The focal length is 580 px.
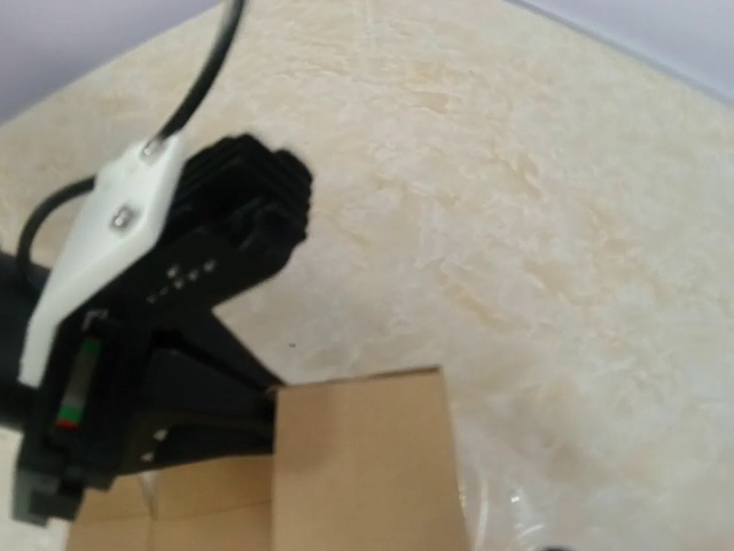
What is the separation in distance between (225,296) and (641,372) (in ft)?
0.943

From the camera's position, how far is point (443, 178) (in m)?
0.443

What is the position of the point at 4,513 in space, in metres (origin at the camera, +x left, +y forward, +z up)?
(0.219, 0.311, -0.146)

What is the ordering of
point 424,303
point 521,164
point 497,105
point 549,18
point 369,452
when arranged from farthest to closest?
point 549,18 > point 497,105 > point 521,164 > point 424,303 > point 369,452

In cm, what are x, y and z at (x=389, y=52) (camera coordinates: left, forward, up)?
(-2.8, 55.7, 22.1)

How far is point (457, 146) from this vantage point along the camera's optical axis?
464 mm

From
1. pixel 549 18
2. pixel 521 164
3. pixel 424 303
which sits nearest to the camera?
pixel 424 303

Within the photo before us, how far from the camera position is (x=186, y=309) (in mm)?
136

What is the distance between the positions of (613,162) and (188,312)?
0.398 m

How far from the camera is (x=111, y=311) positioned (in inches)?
6.71

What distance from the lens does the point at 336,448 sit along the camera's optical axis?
18.5cm

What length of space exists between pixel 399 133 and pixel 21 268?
357mm

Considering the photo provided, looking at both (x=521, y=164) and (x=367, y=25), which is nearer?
(x=521, y=164)

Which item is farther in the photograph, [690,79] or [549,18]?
[549,18]

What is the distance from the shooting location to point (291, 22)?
2.006 feet

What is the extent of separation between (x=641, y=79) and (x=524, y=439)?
37.2 centimetres

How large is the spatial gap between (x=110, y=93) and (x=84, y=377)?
1.639 feet

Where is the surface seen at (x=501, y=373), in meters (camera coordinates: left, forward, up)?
(-0.084, 0.342, -0.058)

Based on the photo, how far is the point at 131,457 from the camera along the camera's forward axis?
0.623 ft

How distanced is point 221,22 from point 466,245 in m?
0.422

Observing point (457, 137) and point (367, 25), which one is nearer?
point (457, 137)

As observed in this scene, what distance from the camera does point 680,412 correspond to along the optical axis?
0.313 m

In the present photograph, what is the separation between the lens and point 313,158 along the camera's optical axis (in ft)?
1.545
